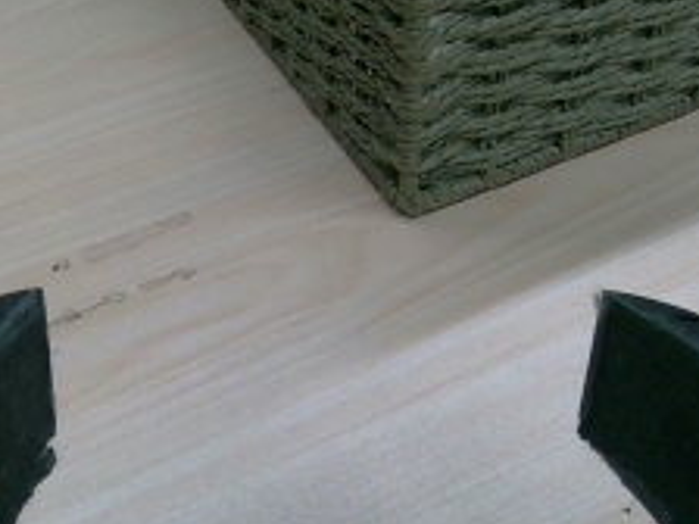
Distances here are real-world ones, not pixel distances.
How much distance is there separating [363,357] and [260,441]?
3.9cm

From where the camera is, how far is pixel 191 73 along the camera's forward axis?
30.6cm

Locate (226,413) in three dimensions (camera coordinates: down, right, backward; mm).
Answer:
(42, -35, -186)

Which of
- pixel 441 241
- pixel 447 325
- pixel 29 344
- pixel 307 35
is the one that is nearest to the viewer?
pixel 29 344

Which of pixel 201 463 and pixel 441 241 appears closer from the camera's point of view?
pixel 201 463

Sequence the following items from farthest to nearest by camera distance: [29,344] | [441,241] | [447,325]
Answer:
[441,241] → [447,325] → [29,344]

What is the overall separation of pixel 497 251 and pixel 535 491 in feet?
0.26

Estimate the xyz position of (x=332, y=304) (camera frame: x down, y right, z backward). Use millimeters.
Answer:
(13, -6, -212)

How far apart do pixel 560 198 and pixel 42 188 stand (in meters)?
0.19

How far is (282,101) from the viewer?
0.29 m

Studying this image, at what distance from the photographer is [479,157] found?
0.23 metres

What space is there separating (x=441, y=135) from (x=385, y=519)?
0.378 ft

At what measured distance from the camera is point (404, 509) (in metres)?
0.17

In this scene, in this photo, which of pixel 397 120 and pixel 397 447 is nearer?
pixel 397 447

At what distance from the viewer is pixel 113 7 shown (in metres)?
0.35

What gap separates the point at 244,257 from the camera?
0.744 ft

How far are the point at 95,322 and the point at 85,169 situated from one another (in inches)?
3.22

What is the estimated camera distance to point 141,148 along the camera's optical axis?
27.0cm

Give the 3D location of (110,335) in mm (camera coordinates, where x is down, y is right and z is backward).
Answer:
(23, -75, -206)

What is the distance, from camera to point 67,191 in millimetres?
255

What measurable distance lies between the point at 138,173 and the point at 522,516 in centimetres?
18.2

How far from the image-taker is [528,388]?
190 millimetres

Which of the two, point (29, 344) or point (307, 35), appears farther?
point (307, 35)
